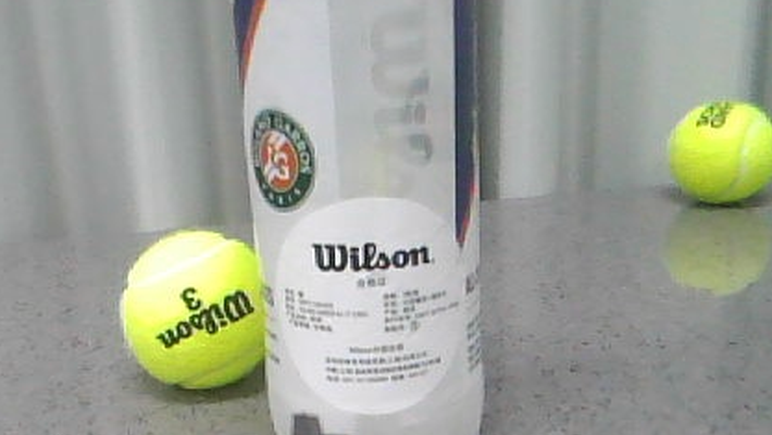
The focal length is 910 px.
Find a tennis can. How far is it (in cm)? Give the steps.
Pixel: (369, 202)
Edge pixels: (249, 195), (479, 189)
Size in pixels = √((479 − 249)² + (195 − 189)²) = 230 px
Physical size ≈ 7.1 cm
Depth = focal length × physical size ÷ size in pixels = 910 × 7.1 ÷ 230 = 28.1 cm
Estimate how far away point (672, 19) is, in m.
0.65
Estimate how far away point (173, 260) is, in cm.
37.5
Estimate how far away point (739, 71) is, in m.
0.65
